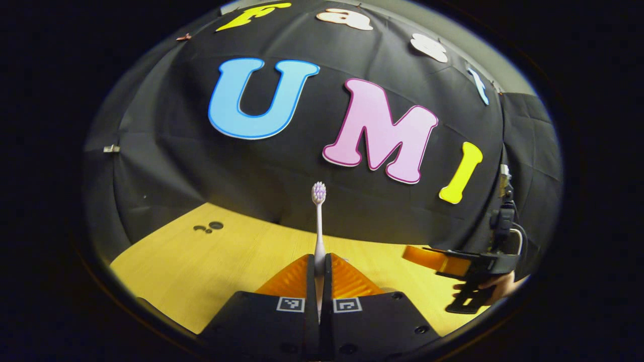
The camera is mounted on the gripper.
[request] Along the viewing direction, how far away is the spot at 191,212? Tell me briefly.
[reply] I'd estimate 44.1 cm.
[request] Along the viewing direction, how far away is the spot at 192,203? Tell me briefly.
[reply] I'd estimate 49.7 cm.
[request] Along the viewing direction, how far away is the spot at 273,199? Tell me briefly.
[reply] I'd estimate 53.0 cm.
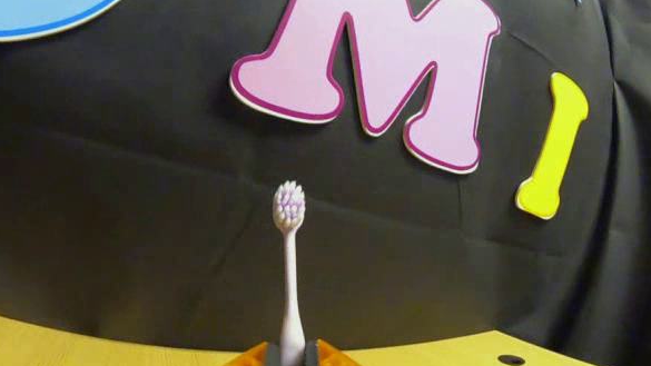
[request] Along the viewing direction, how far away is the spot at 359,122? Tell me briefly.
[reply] I'd estimate 37.8 cm.
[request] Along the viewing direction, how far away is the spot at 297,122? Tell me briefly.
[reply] I'd estimate 34.4 cm.
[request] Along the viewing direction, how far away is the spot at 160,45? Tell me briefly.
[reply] I'd estimate 26.8 cm.
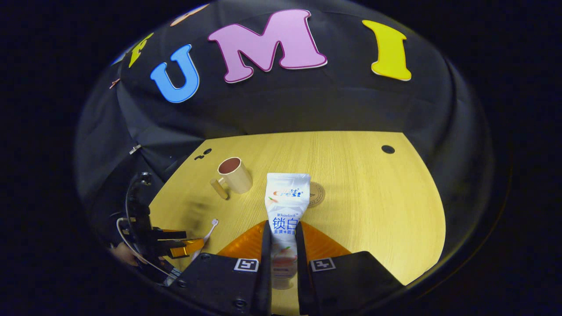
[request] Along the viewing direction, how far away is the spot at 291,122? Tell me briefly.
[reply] I'd estimate 59.3 cm.
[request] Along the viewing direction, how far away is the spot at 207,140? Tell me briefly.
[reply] I'd estimate 80.7 cm.
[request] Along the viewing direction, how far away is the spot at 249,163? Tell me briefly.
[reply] I'd estimate 52.8 cm.
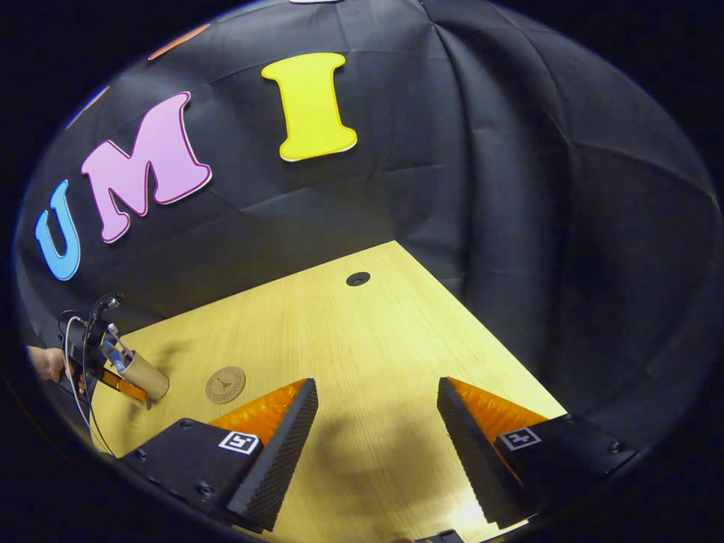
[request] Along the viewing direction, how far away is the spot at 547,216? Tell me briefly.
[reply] I'd estimate 38.2 cm.
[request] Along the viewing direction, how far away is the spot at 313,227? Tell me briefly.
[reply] I'd estimate 56.6 cm.
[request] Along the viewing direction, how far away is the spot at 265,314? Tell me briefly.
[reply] I'd estimate 48.7 cm.
